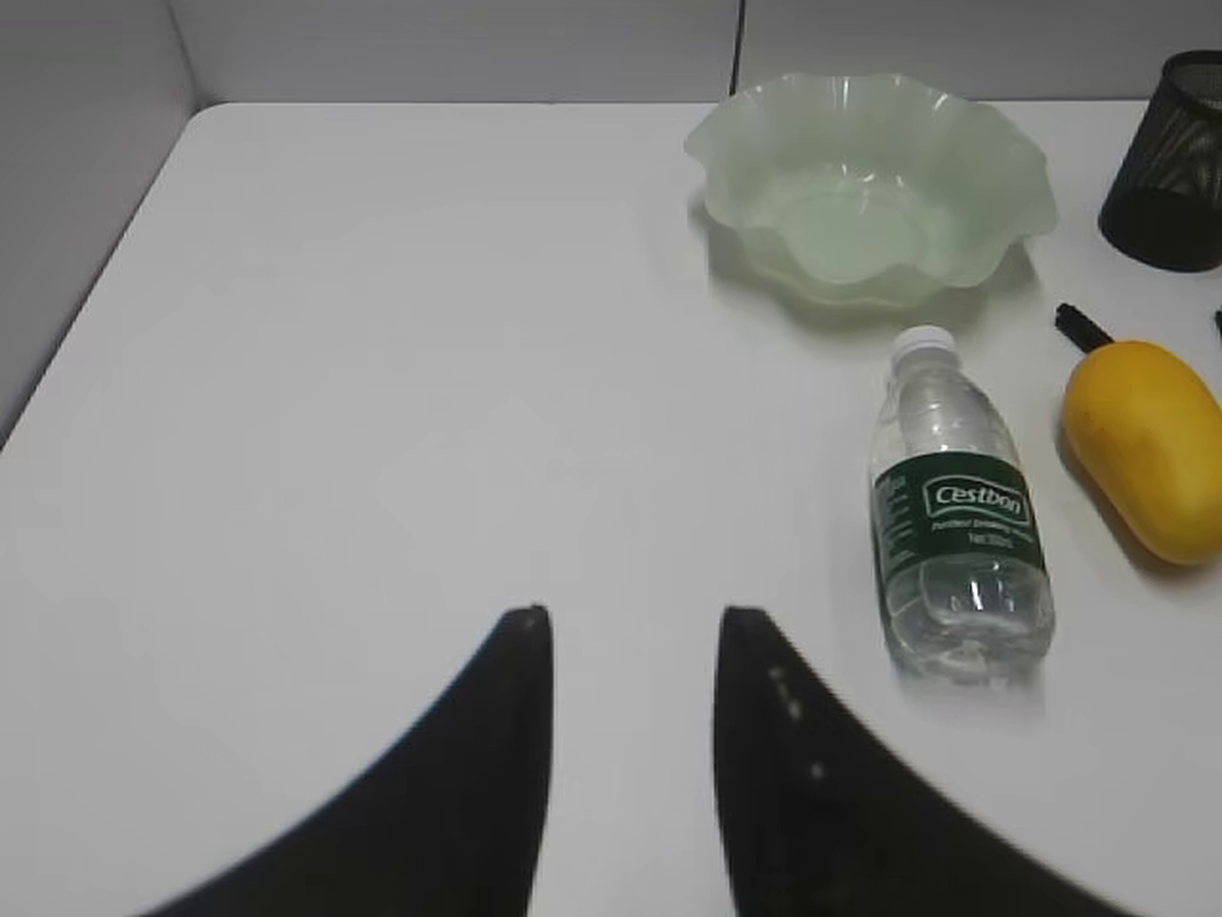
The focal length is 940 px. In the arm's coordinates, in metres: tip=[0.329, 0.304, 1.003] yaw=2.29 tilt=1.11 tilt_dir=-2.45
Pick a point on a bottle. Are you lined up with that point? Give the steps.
Bottle: at (959, 518)
Where the gripper would land, going straight down: below the image
Error right in the image ≈ 0.143 m
Error up in the image ≈ 0.170 m
Image right, in the arm's axes = (cos(yaw), sin(yaw)) = (cos(2.29), sin(2.29)) = (-0.659, 0.752)
Image up, in the arm's axes = (-sin(yaw), cos(yaw)) = (-0.752, -0.659)
Move = error right * image right + error up * image up = 0.143 * (-0.659, 0.752) + 0.170 * (-0.752, -0.659) = (-0.222, -0.004) m
Goal = tip + move = (0.329, 0.304) + (-0.222, -0.004) = (0.107, 0.300) m
Distance to move = sqrt((-0.222)^2 + (-0.004)^2) = 0.222 m
Lined up (within 0.02 m)? 0.222 >= 0.02, so no
